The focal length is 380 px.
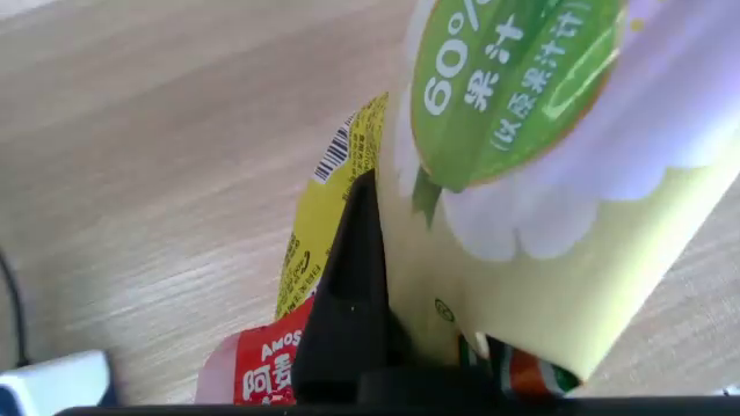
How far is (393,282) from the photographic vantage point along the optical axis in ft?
0.251

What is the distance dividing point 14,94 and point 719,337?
53.9cm

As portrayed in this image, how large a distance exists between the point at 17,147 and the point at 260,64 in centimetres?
19.0

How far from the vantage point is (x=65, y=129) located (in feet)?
0.906

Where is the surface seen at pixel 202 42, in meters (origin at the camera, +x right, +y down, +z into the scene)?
(-0.133, -0.132, 0.293)

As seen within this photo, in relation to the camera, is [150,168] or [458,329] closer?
[458,329]

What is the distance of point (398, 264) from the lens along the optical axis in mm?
76

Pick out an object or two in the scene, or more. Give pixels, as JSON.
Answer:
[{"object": "barcode", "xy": [333, 154]}]

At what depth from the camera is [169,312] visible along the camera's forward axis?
0.811 feet

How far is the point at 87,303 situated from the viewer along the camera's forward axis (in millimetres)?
248

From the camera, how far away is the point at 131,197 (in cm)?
26.4

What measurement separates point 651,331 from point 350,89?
0.884ft

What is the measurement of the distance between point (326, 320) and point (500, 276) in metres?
0.033

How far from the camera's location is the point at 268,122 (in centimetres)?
27.8

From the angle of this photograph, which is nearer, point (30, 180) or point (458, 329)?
point (458, 329)

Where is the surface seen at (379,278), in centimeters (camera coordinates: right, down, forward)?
(0.2, 1.5, 7.8)

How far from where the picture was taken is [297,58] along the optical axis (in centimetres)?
29.0

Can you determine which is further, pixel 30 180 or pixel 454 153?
pixel 30 180
